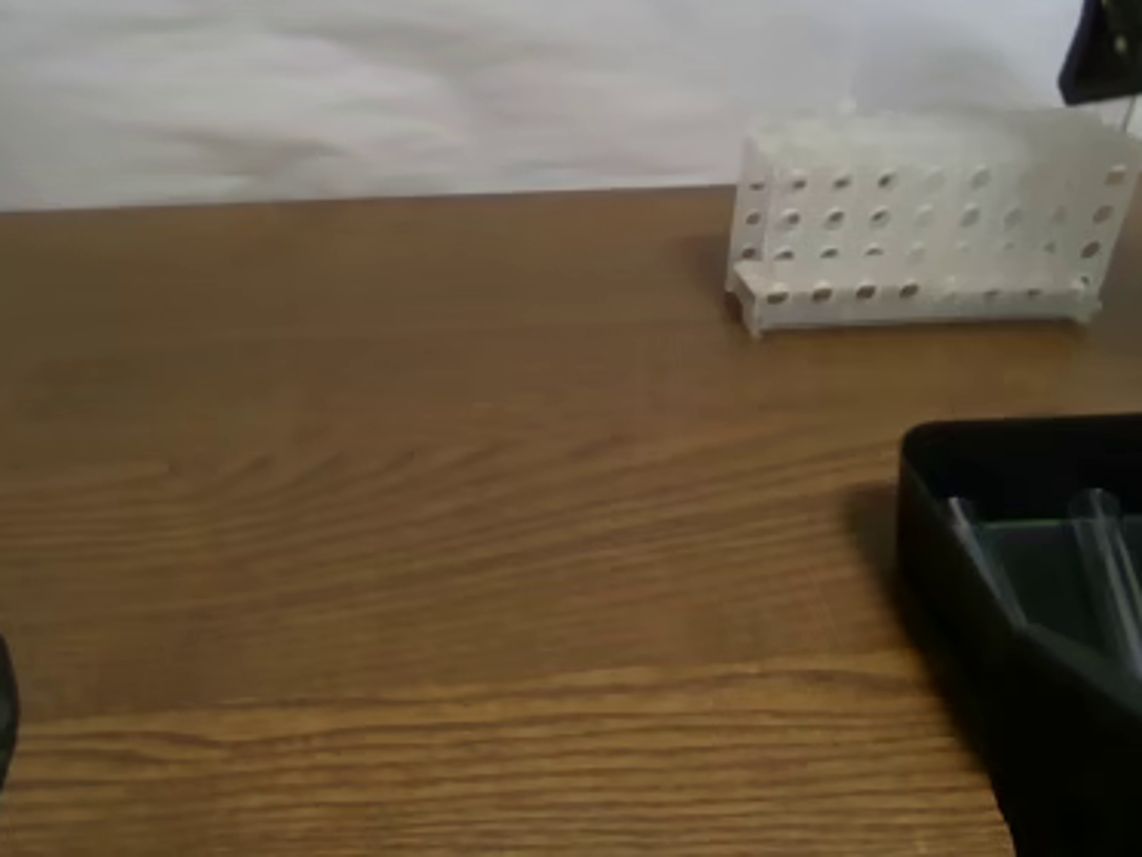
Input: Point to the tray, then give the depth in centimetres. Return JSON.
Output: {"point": [1066, 683], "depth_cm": 8.4}
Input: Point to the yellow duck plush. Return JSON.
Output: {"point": null}
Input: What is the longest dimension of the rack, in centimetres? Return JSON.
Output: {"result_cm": 19.1}
